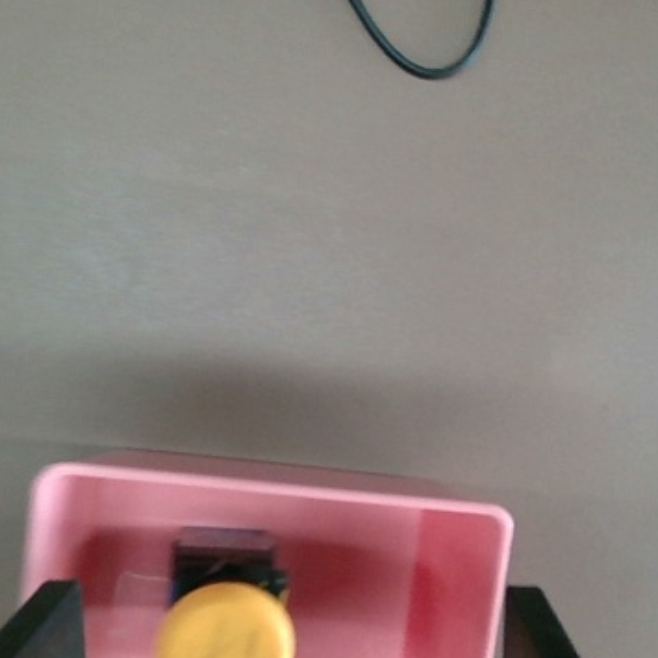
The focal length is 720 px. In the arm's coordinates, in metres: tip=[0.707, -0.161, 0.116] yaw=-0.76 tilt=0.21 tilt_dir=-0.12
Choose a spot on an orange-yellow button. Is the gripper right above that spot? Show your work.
Orange-yellow button: pixel (228, 647)
Spot straight below the gripper: (266, 499)
Offset right in the image ≈ -0.016 m
Offset up in the image ≈ -0.025 m
Image right, in the arm's axes = (cos(yaw), sin(yaw)) = (cos(-0.76), sin(-0.76)) = (0.725, -0.689)
Image up, in the arm's axes = (-sin(yaw), cos(yaw)) = (0.689, 0.725)
Move = offset right · image right + offset up · image up = -0.016 · (0.725, -0.689) + (-0.025) · (0.689, 0.725) = (-0.029, -0.007) m
Target = tip + move = (0.707, -0.161) + (-0.029, -0.007) = (0.678, -0.168) m
Distance to move = √((-0.029)² + (-0.007)²) = 0.030 m
Lined up (within 0.02 m)? 0.030 ≥ 0.02, so no
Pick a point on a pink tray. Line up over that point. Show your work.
Pink tray: pixel (453, 616)
Spot straight below the gripper: (266, 499)
Offset right in the image ≈ 0.063 m
Offset up in the image ≈ -0.038 m
Image right, in the arm's axes = (cos(yaw), sin(yaw)) = (cos(-0.76), sin(-0.76)) = (0.725, -0.689)
Image up, in the arm's axes = (-sin(yaw), cos(yaw)) = (0.689, 0.725)
Move = offset right · image right + offset up · image up = 0.063 · (0.725, -0.689) + (-0.038) · (0.689, 0.725) = (0.019, -0.071) m
Target = tip + move = (0.707, -0.161) + (0.019, -0.071) = (0.726, -0.232) m
Distance to move = √(0.019² + (-0.071)²) = 0.073 m
Lined up to begin with (within 0.02 m)? 0.073 ≥ 0.02, so no
